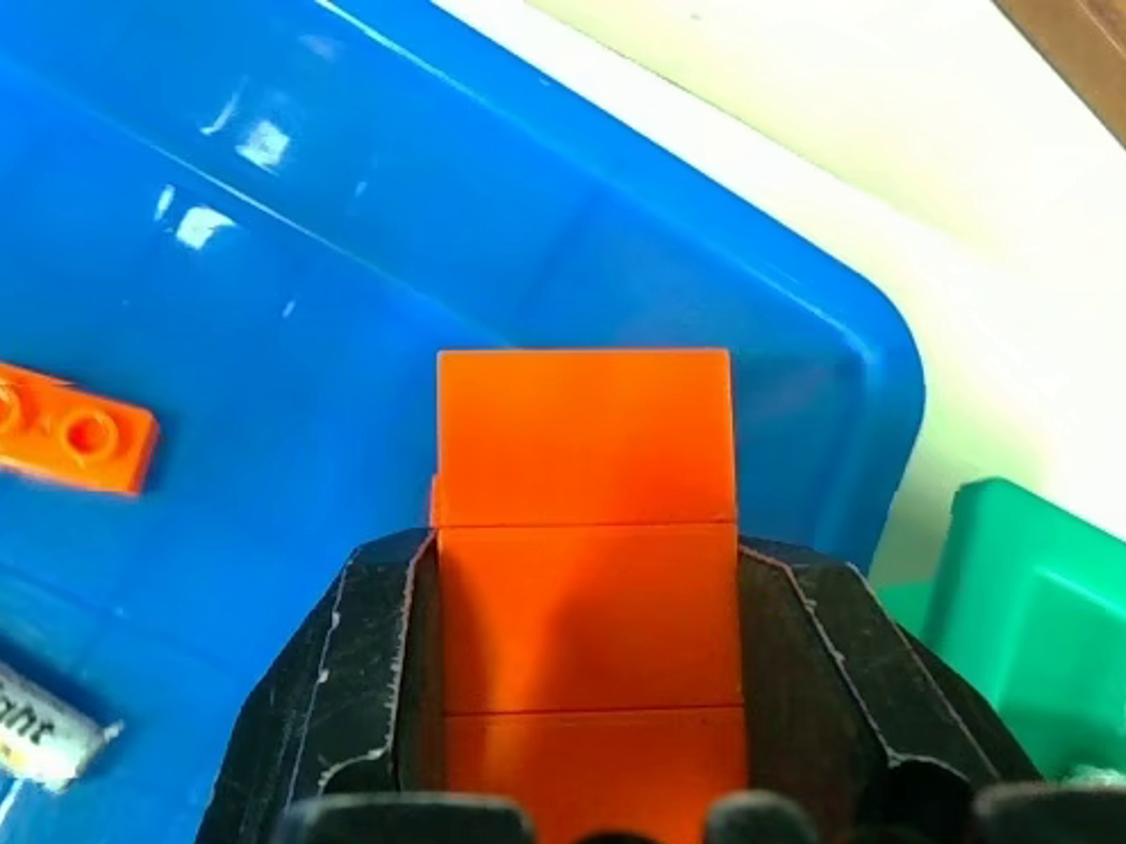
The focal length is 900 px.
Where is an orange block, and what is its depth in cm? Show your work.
Pixel: (14, 419)
Edge pixels: (35, 475), (63, 381)
Size in the image = √((63 − 35)² + (475 − 381)²) = 98 px
True size ≈ 1.7 cm
Distance from the camera = focal length × true size / size in the image = 900 × 1.7 / 98 = 15.6 cm
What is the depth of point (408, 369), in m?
0.17
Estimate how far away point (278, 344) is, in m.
0.17
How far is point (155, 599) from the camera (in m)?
0.16
